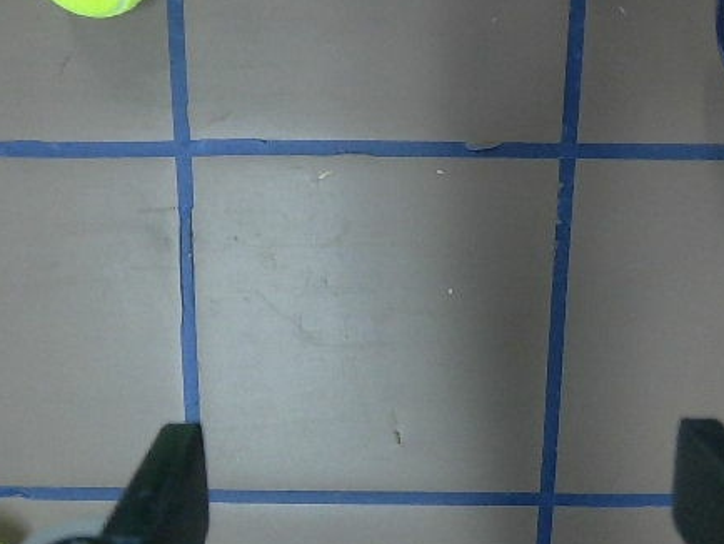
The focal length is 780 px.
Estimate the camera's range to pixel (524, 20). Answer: I'd say 18.3 inches.
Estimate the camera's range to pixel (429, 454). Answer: I'd say 21.1 inches.
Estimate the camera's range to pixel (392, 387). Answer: I'd say 20.6 inches.
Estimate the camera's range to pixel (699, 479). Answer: I'd say 5.2 inches.
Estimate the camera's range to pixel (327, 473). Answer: I'd say 21.3 inches.
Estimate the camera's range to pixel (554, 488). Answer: I'd say 21.2 inches.
